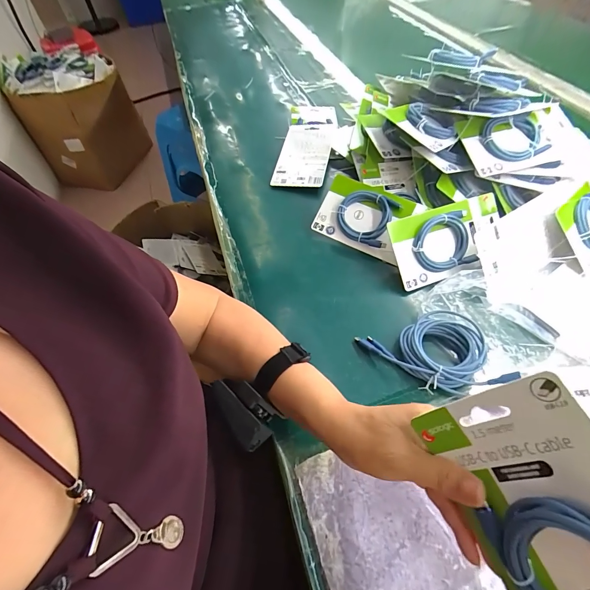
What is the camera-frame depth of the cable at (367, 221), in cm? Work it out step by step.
Edge pixels: (336, 174), (423, 211)
Physical span across the view ≈ 14.9 cm
Apparent span = √((423 - 336)² + (211 - 174)²) = 95 px
Focal length ≈ 330 px
Depth = focal length · physical span / apparent span = 330 · 14.9 / 95 = 51.8 cm
